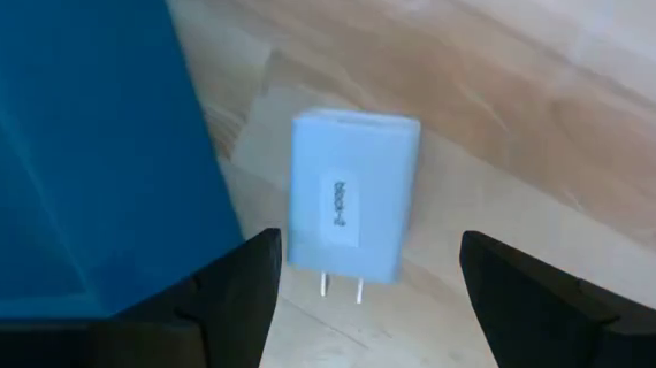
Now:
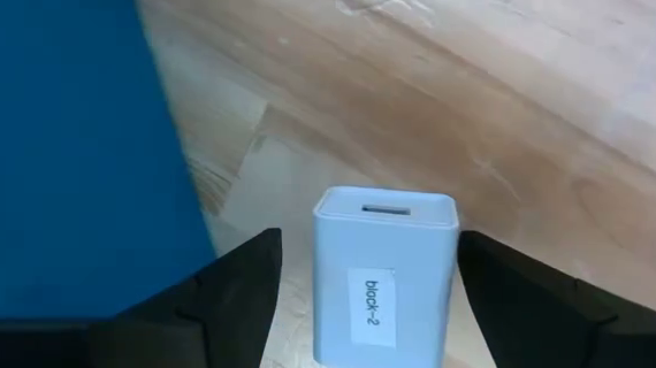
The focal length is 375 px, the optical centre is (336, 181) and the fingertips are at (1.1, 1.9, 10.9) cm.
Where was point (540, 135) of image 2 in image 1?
[518, 63]
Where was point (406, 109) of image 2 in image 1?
[399, 46]
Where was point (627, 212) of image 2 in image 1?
[601, 129]
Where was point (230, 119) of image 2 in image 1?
[239, 65]
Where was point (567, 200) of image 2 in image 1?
[547, 122]
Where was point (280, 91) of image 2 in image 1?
[283, 36]
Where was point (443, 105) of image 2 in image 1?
[431, 40]
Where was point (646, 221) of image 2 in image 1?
[618, 136]
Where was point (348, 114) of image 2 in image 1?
[345, 54]
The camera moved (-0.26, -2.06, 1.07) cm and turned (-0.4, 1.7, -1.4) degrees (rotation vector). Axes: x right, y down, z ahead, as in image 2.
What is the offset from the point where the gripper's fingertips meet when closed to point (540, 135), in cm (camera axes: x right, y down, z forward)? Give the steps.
In image 1: (518, 63)
Lens distortion: small
Without the rotation = (518, 63) rotated by (0.4, -1.7, 1.4) degrees = (508, 66)
Disparity in y = 66 - 135 = -69 px
Pixels from centre = 66 - 181 = -115 px
Depth = (focal length * move down - pixels from centre * move ahead) / disparity = (375 * (-2.06) - (-115) * 1.07) / (-69) = (-772.5 - (-123.05)) / (-69) = -649.45 / (-69) = 9.4 cm
Right of the camera = (x - centre x) * depth / focal length = (540 - 336) * 9.4 / 375 = 5.1 cm
Down from the camera = (y - centre y) * depth / focal length = (135 - 181) * 9.4 / 375 = -1.2 cm
Offset = (right, down, depth) - fingertips = (5.1, -1.2, 9.4) - (1.1, 1.9, 10.9) = (4.0, -3.1, -1.5) cm
Would closing now pinch that exact spot? no
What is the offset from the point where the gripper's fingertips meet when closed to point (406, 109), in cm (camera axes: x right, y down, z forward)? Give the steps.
In image 1: (399, 46)
Lens distortion: small
Without the rotation = (399, 46) rotated by (0.4, -1.7, 1.4) degrees = (391, 45)
Disparity in y = 45 - 109 = -64 px
Pixels from centre = 45 - 181 = -136 px
Depth = (focal length * move down - pixels from centre * move ahead) / disparity = (375 * (-2.06) - (-136) * 1.07) / (-64) = (-772.5 - (-145.52)) / (-64) = -626.98 / (-64) = 9.8 cm
Right of the camera = (x - centre x) * depth / focal length = (406 - 336) * 9.8 / 375 = 1.8 cm
Down from the camera = (y - centre y) * depth / focal length = (109 - 181) * 9.8 / 375 = -1.9 cm
Offset = (right, down, depth) - fingertips = (1.8, -1.9, 9.8) - (1.1, 1.9, 10.9) = (0.7, -3.8, -1.1) cm
Would closing now pinch that exact spot? no
